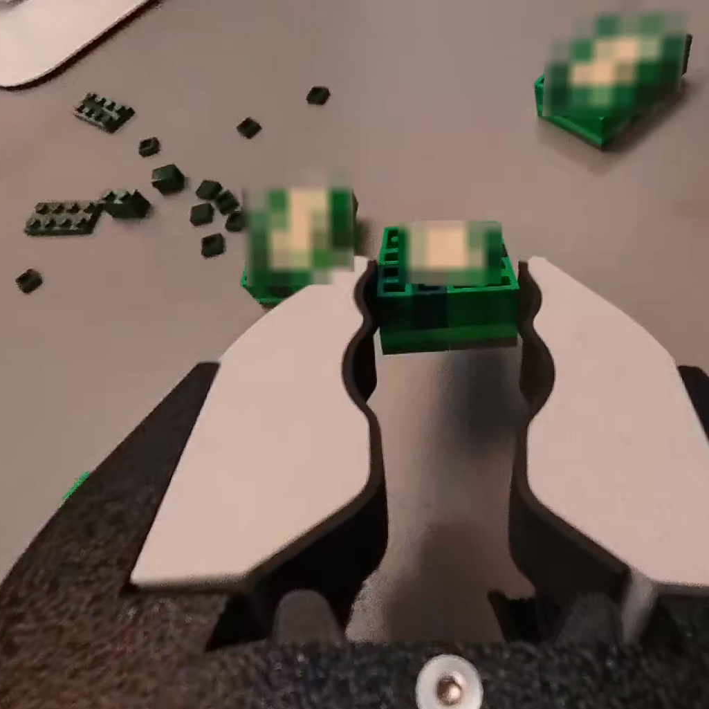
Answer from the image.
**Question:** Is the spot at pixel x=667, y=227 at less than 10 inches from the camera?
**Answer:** Yes

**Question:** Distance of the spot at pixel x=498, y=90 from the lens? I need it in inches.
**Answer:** Roughly 8.4 inches

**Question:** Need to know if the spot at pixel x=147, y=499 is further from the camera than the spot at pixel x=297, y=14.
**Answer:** No

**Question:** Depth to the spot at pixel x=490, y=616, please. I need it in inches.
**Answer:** Roughly 5.6 inches

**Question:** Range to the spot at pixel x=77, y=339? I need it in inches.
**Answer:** Roughly 9.0 inches

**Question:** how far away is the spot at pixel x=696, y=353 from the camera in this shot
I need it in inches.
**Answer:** Roughly 5.8 inches

